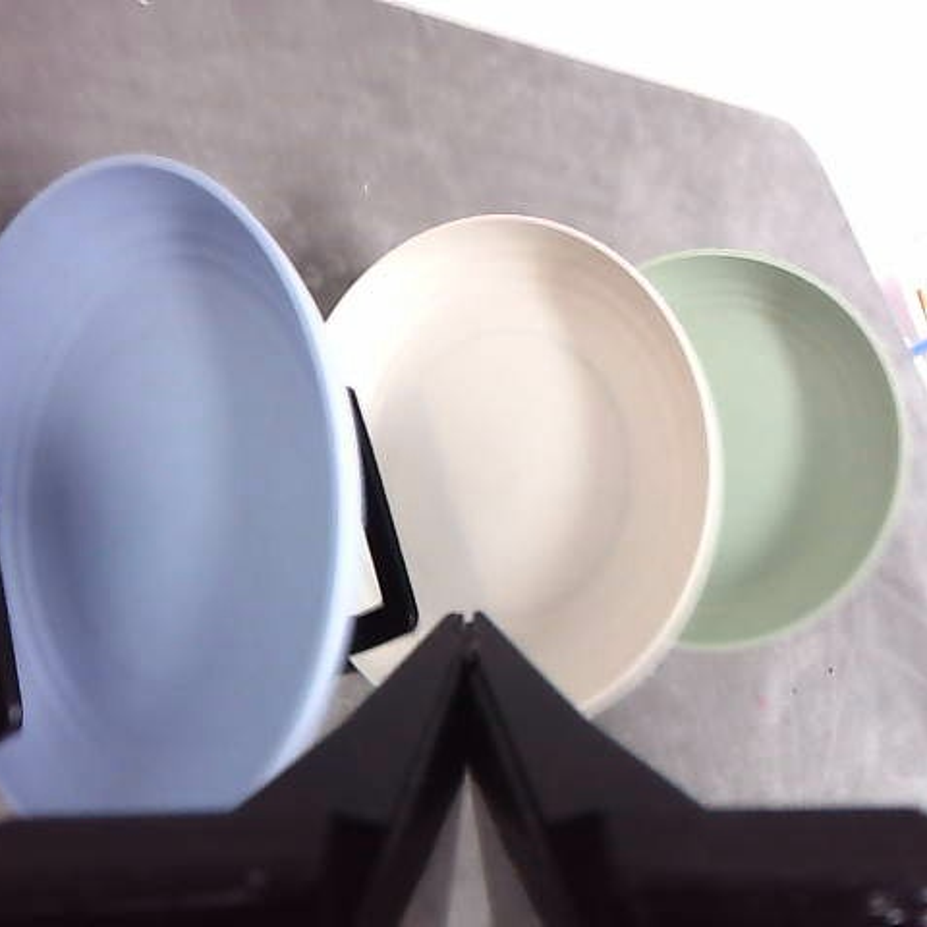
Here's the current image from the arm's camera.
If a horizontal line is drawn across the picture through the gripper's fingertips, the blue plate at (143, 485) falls above it.
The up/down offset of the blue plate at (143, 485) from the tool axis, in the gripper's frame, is 32 mm down.
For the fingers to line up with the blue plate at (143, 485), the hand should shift 102 mm to the left.
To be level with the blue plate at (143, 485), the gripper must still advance 151 mm.
